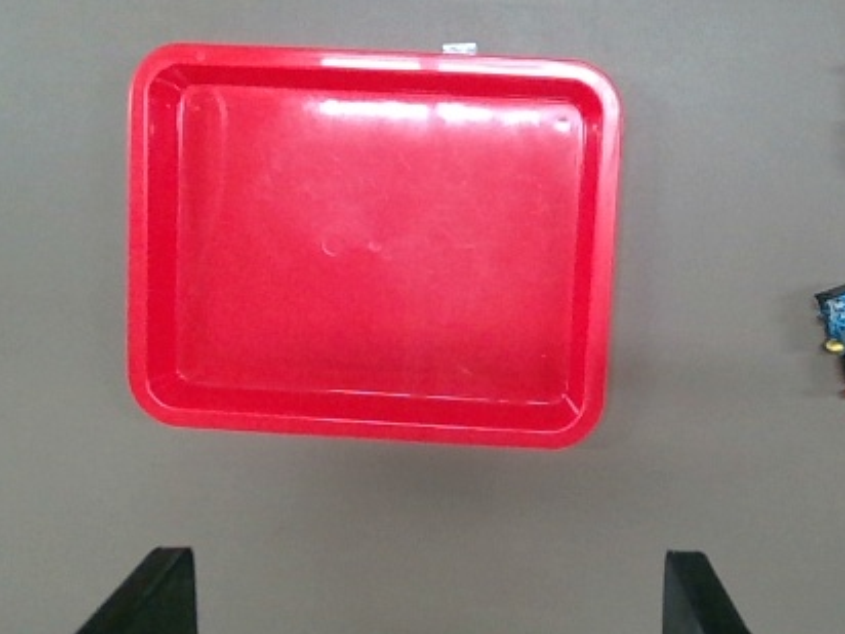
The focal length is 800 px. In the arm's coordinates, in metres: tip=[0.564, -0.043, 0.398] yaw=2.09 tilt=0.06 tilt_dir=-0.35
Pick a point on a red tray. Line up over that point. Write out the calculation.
Red tray: pixel (374, 232)
Where the gripper would land: (493, 283)
Error right in the picture ≈ -0.084 m
Error up in the picture ≈ 0.036 m
Picture right, in the arm's axes = (cos(yaw), sin(yaw)) = (cos(2.09), sin(2.09)) = (-0.496, 0.868)
Picture up, in the arm's axes = (-sin(yaw), cos(yaw)) = (-0.868, -0.496)
Move = error right × picture right + error up × picture up = -0.084 × (-0.496, 0.868) + 0.036 × (-0.868, -0.496) = (0.010, -0.091) m
New position = tip + move = (0.564, -0.043) + (0.010, -0.091) = (0.574, -0.134) m
Distance to move = √(0.010² + (-0.091)²) = 0.092 m
Already lined up (within 0.02 m)? 0.092 ≥ 0.02, so no
